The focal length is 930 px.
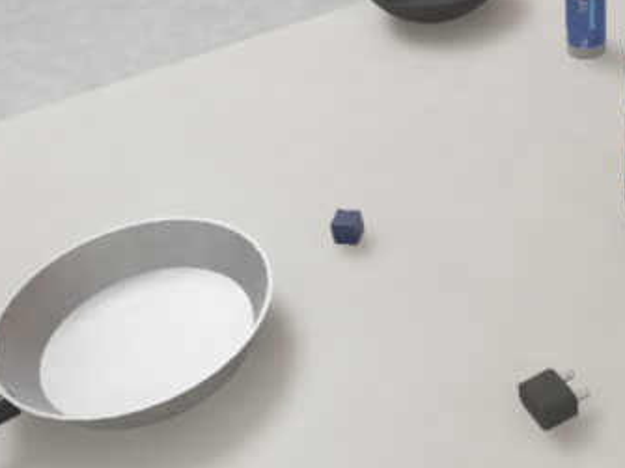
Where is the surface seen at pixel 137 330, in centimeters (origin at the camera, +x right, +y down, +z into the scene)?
(-15.3, 8.7, 87.2)

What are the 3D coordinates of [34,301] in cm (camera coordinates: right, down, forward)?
(-24.4, 6.1, 89.1)

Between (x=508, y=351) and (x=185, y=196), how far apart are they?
418mm

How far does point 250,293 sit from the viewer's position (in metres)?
0.87

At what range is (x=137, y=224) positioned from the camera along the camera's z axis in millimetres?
925

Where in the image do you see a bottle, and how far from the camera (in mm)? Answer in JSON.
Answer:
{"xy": [584, 0], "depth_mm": 1030}

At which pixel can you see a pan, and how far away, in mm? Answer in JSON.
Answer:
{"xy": [94, 345], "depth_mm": 869}

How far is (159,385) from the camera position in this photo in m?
0.81

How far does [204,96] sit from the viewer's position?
3.869 feet

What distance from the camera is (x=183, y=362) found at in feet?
2.72

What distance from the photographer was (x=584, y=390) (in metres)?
0.69

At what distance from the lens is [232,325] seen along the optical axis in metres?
0.85

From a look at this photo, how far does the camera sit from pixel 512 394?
72.5 cm
